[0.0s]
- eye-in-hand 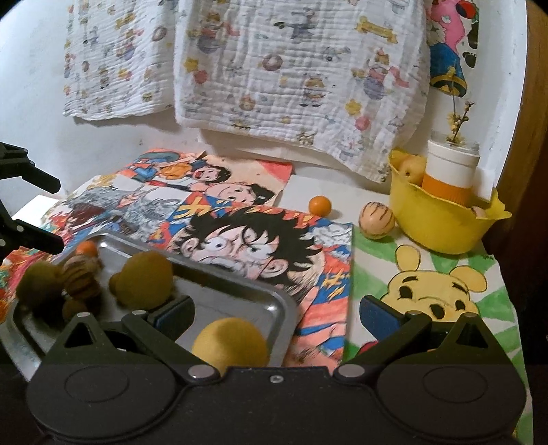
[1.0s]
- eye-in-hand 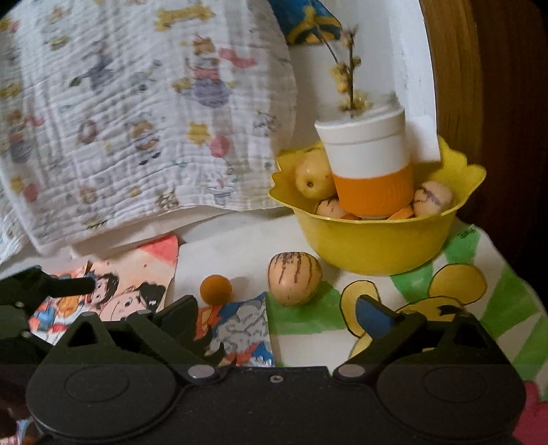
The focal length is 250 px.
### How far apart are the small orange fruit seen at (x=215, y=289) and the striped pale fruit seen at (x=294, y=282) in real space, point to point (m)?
0.091 meters.

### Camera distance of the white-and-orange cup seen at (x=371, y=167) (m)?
0.197 meters.

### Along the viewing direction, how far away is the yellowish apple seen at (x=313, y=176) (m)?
0.262 meters.

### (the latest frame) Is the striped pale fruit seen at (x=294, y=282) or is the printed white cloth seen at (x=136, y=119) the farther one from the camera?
The printed white cloth.

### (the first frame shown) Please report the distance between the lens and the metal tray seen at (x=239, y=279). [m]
0.262 meters.

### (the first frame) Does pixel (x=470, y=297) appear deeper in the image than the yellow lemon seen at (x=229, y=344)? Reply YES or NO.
YES.

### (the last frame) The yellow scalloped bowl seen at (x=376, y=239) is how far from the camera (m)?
0.190 meters.

